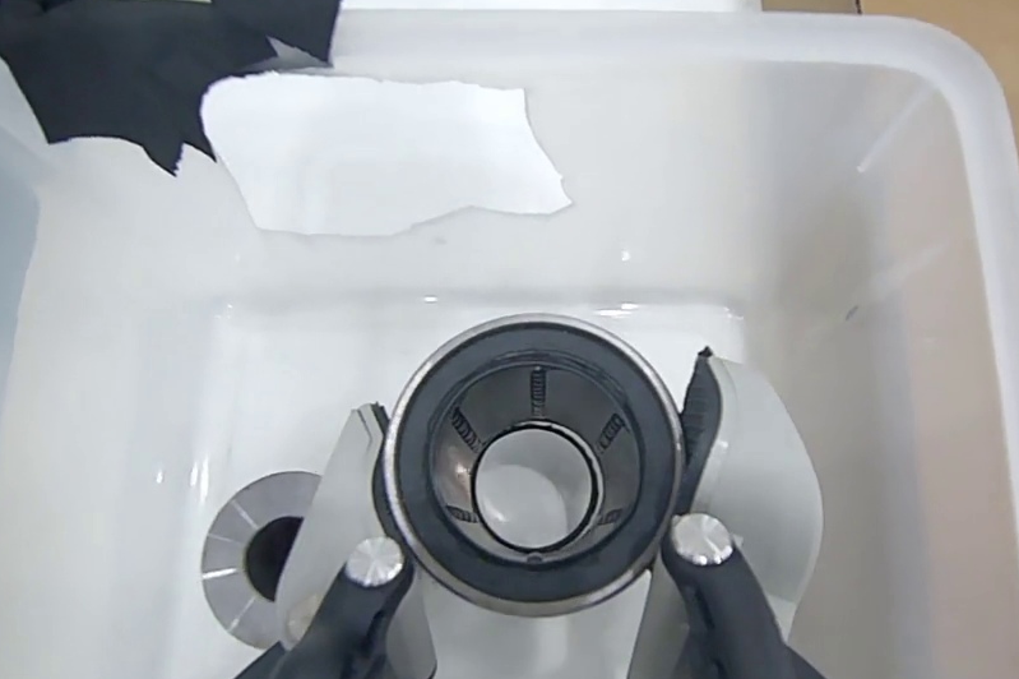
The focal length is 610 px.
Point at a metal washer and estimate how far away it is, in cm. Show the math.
Position in the image: (226, 576)
Edge pixels: (231, 635), (271, 474)
Size in pixels = sqrt((271 - 231)**2 + (635 - 474)**2) = 166 px
Real size ~ 3.4 cm
Distance from the camera = focal length * real size / size in pixels = 610 * 3.4 / 166 = 12.5 cm
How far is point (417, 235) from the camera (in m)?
0.163
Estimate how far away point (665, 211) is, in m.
0.151
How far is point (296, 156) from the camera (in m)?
0.131
